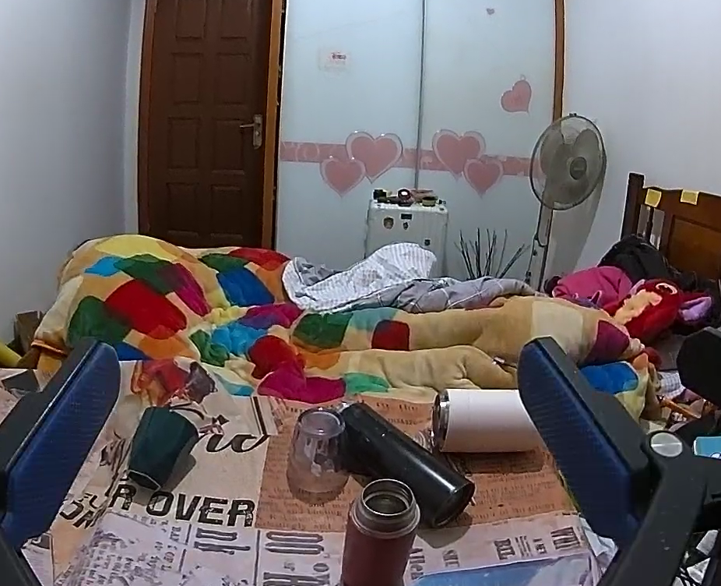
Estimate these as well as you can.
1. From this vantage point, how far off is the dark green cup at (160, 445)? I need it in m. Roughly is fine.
That's 0.5 meters.
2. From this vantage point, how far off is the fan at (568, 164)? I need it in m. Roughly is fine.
That's 1.9 meters.
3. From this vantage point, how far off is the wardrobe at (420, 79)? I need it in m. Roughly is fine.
That's 2.2 meters.
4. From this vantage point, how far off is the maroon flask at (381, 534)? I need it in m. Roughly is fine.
That's 0.4 meters.
